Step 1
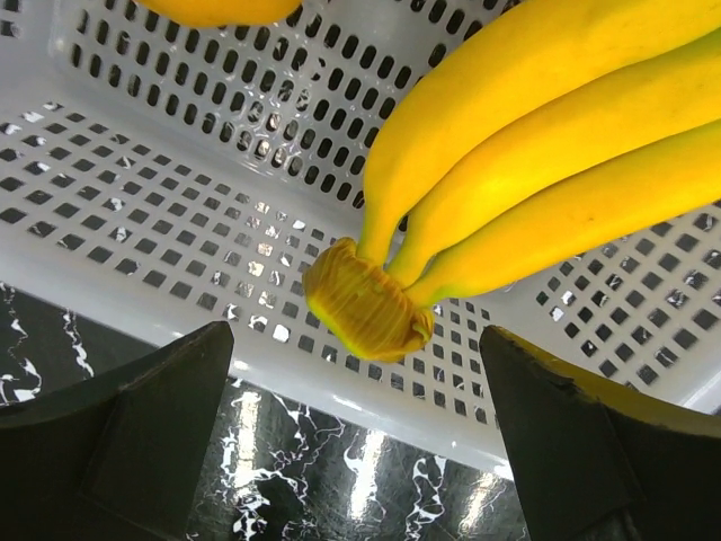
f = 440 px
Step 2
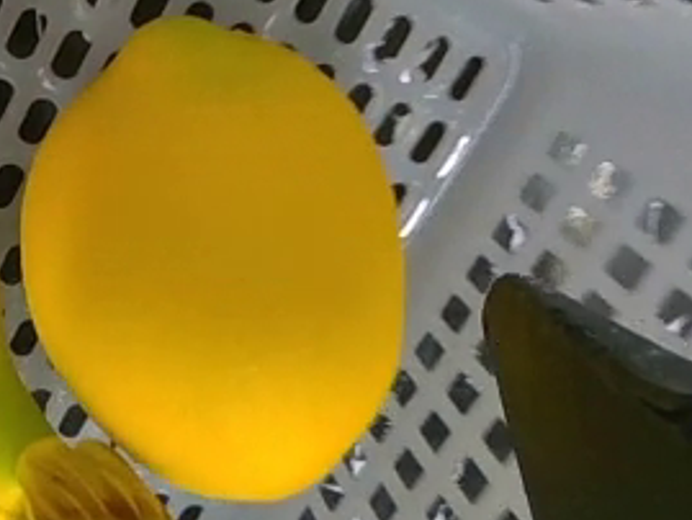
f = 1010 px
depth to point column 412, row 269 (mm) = 230
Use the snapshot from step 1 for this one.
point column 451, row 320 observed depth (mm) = 229
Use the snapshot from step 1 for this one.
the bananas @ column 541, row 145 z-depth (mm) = 162
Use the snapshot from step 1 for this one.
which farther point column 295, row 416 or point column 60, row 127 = point column 295, row 416
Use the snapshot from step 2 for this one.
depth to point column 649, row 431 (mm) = 103
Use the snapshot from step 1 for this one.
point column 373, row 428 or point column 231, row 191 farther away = point column 231, row 191
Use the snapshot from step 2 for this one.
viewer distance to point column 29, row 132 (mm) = 196
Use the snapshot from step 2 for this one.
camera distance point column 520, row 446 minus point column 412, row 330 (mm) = -83
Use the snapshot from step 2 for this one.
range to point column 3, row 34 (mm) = 185
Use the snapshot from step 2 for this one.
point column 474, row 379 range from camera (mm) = 207
